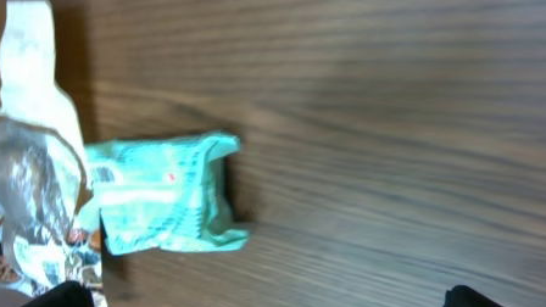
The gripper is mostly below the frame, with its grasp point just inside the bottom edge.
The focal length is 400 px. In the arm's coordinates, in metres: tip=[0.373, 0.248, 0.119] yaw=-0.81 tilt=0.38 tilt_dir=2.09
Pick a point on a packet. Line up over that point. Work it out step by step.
Packet: pixel (159, 184)
Spot straight below the gripper: (363, 152)
Error right in the image: about -0.115 m
Error up in the image: about -0.028 m
Image right, in the arm's axes = (cos(yaw), sin(yaw)) = (cos(-0.81), sin(-0.81)) = (0.689, -0.724)
Image up, in the arm's axes = (-sin(yaw), cos(yaw)) = (0.724, 0.689)
Move = error right * image right + error up * image up = -0.115 * (0.689, -0.724) + (-0.028) * (0.724, 0.689) = (-0.100, 0.064) m
Target = tip + move = (0.373, 0.248) + (-0.100, 0.064) = (0.273, 0.312) m
Distance to move = sqrt((-0.100)^2 + 0.064^2) = 0.119 m
Already lined up (within 0.02 m)? 0.119 >= 0.02, so no
